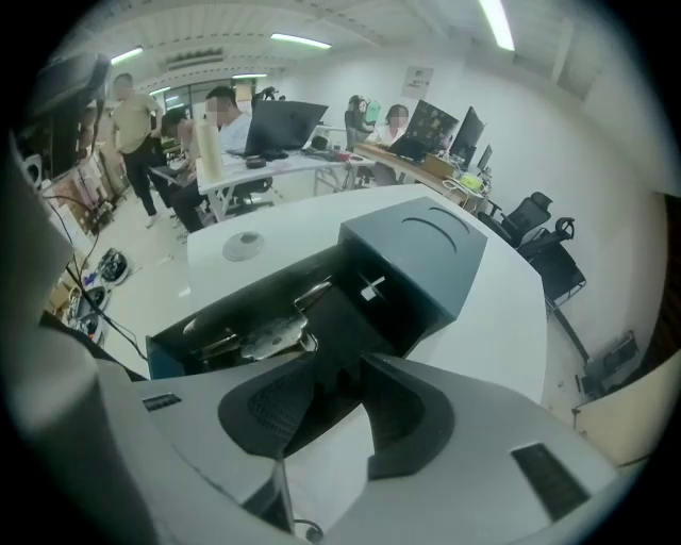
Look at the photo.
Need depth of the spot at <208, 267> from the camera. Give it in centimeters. 21.7 cm
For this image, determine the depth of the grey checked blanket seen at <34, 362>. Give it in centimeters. The camera can't see the grey checked blanket from here.
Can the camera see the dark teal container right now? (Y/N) Y
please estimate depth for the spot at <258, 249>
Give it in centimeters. 25.2 cm
